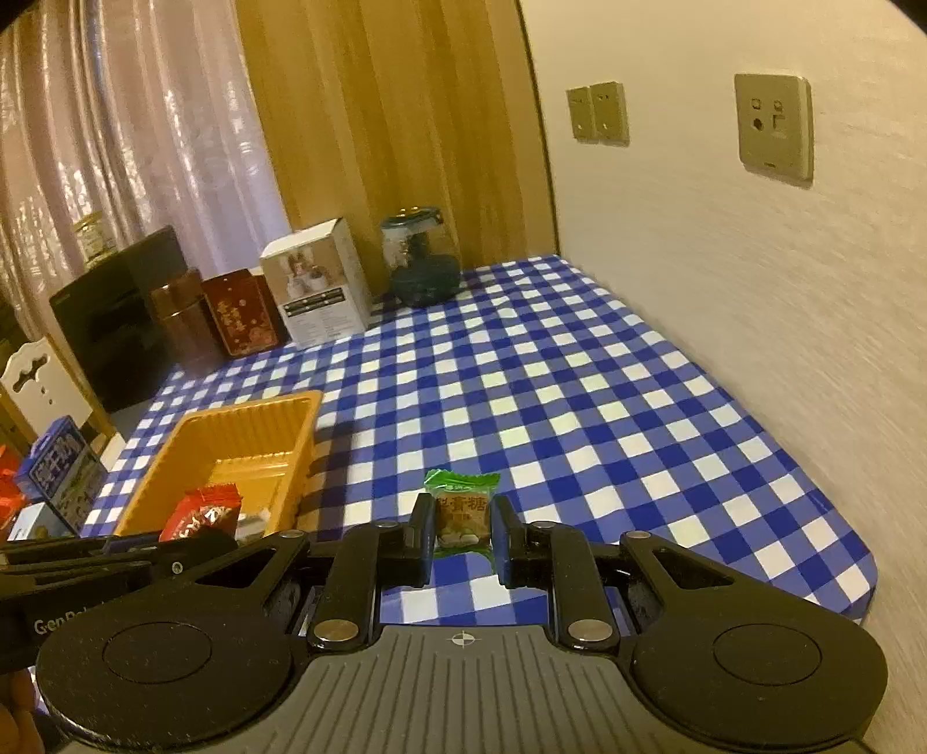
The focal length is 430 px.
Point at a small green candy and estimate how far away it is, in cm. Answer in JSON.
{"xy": [462, 511], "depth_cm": 13.5}
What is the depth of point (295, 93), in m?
0.584
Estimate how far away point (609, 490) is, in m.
0.356
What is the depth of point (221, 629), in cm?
5.2
